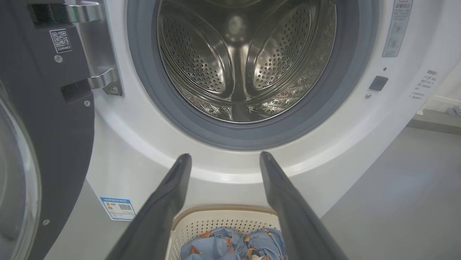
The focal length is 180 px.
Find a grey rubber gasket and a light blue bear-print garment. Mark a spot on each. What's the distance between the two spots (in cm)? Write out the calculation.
Grey rubber gasket: pixel (261, 135), depth ≈ 33.3 cm
Light blue bear-print garment: pixel (218, 245), depth ≈ 41.0 cm
Offset across the image ≈ 27.0 cm
Depth offset = 41.0 − 33.3 = 7.7 cm
Straight-line distance = √(offset across the image² + depth offset²) = √(27.0² + 7.7²) = 28.1 cm
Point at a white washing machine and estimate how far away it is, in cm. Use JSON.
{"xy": [296, 78], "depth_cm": 57.4}
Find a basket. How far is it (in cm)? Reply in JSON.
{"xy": [244, 219], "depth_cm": 43.6}
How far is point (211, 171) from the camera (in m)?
0.369
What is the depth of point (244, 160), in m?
0.361
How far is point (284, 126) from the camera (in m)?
0.331
